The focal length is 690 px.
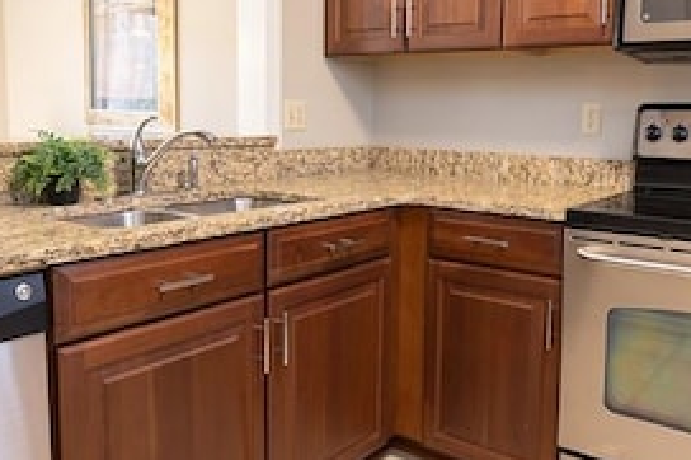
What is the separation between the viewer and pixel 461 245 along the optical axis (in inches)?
79.7

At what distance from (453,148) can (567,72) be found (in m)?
0.53

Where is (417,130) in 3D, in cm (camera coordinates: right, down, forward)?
(30, -41, 278)

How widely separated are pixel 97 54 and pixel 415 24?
7.74 feet

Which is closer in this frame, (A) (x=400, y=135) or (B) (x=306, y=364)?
(B) (x=306, y=364)

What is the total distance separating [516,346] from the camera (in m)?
1.97

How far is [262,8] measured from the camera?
2447mm

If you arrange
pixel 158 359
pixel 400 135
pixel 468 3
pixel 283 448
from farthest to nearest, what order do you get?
1. pixel 400 135
2. pixel 468 3
3. pixel 283 448
4. pixel 158 359

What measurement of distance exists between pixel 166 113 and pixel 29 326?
2.47m

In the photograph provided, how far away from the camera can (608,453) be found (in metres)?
1.81

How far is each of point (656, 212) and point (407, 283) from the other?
77 centimetres

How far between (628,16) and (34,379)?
1690 millimetres

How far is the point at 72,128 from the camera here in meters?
4.31

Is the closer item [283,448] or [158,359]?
[158,359]

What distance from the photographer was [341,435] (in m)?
2.06

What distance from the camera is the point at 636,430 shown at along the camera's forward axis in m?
1.74

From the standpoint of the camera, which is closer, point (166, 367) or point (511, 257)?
point (166, 367)

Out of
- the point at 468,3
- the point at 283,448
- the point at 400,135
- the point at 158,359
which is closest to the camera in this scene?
the point at 158,359

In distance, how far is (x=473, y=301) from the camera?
203cm

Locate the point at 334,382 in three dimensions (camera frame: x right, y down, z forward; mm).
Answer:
(-26, 426, 1999)

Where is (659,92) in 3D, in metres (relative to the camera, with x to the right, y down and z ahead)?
(1.02, -0.45, 2.16)

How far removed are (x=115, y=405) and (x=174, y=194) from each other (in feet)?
2.80

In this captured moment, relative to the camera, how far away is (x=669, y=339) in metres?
1.66
